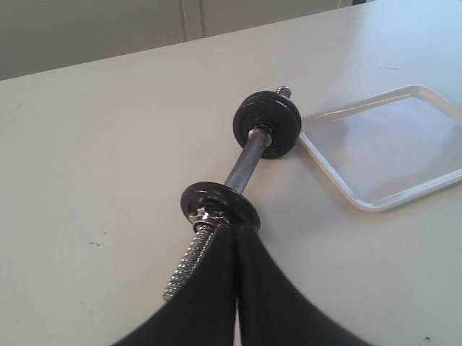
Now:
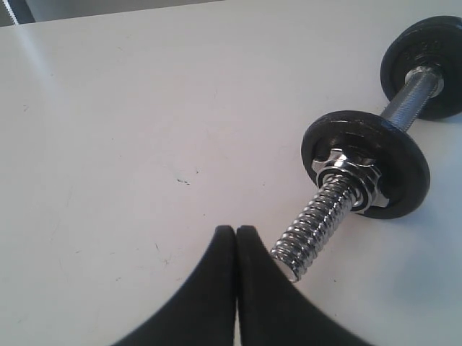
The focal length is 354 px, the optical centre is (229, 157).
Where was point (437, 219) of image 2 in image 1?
[274, 236]
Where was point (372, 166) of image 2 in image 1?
[223, 217]
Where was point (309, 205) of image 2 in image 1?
[188, 251]
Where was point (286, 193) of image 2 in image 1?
[176, 237]
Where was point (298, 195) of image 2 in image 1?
[184, 237]
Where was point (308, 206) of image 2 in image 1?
[187, 252]
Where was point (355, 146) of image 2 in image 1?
[213, 203]
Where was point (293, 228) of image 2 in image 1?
[178, 271]
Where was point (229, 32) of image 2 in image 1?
[114, 90]
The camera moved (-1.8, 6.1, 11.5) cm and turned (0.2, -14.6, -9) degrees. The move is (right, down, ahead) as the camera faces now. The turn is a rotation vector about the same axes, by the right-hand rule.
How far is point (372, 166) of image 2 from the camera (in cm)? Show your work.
Same point in image 1: (223, 217)
Lens distortion: small
Without the rotation = (223, 217) rotated by (-0.2, 14.6, 9) degrees = (305, 225)
Disparity in x = 305 − 372 = -67 px
Pixels from centre = 305 − 229 = 76 px
Depth = (focal length × move right − pixels from centre × move ahead) / disparity = (354 × (-1.8) − 76 × 11.5) / (-67) = (-637.2 − 874) / (-67) = -1511.2 / (-67) = 22.6 cm
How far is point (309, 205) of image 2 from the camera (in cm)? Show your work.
Same point in image 1: (188, 251)
Lens distortion: small
Without the rotation = (188, 251) rotated by (-0.2, 14.6, 9) degrees = (264, 252)
Disparity in y = 252 − 205 = 47 px
Pixels from centre = 252 − 157 = 95 px
Depth = (focal length × move down − pixels from centre × move ahead) / disparity = (354 × 6.1 − 95 × 11.5) / 47 = (2159.4 − 1092.5) / 47 = 1066.9 / 47 = 22.7 cm
